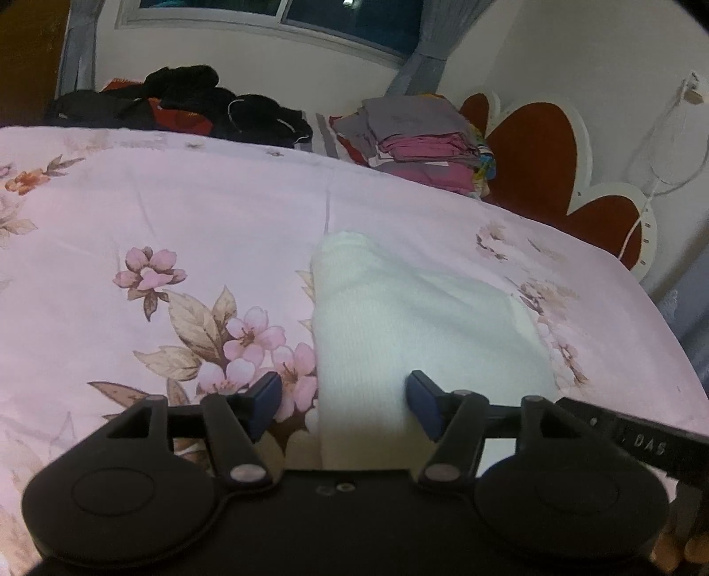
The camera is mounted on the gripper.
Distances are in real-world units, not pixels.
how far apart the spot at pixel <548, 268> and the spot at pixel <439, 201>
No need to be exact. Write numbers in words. twenty-one centimetres
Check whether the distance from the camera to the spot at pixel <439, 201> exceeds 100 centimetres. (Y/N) N
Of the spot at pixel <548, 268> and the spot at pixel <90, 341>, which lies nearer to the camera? the spot at pixel <90, 341>
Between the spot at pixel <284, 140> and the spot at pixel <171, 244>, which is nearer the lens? the spot at pixel <171, 244>
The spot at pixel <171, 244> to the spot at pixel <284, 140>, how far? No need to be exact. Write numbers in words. ninety-three centimetres
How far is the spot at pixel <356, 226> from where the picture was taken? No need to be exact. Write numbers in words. thirty-two centimetres
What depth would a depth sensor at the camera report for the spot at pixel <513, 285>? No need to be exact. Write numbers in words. thirty-six centimetres
